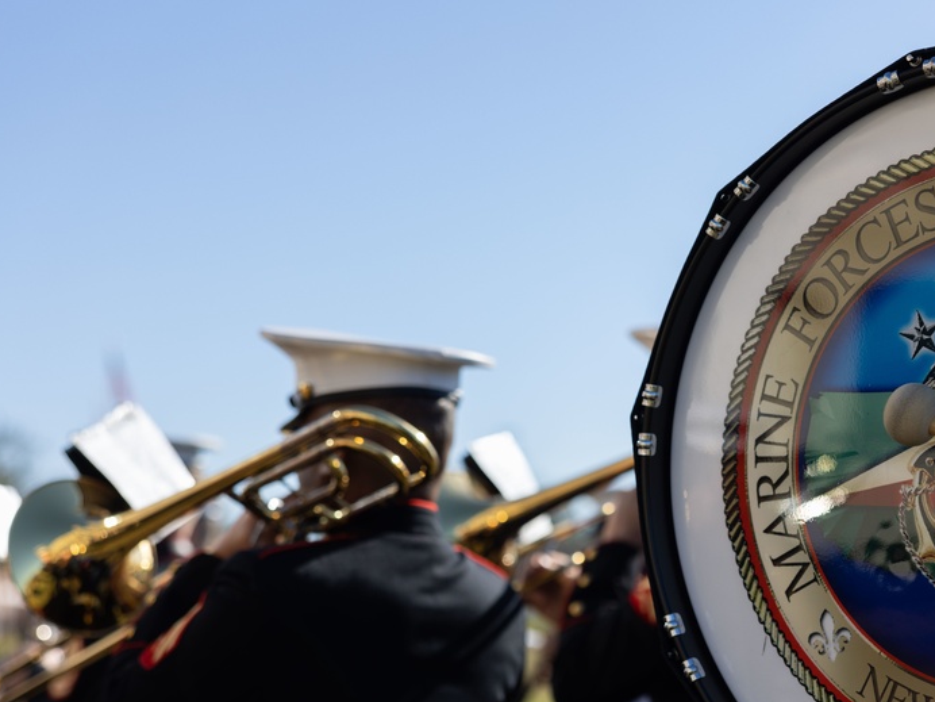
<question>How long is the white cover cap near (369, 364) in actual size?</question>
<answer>Roughly 1.0 ft at its longest.</answer>
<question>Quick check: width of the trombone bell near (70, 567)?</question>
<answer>About 0.7 ft across.</answer>
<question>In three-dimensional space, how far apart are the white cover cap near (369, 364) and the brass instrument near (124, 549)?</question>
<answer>About 1.4 ft apart.</answer>
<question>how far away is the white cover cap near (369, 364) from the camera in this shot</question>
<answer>The white cover cap near (369, 364) sits about 8.9 ft away.</answer>
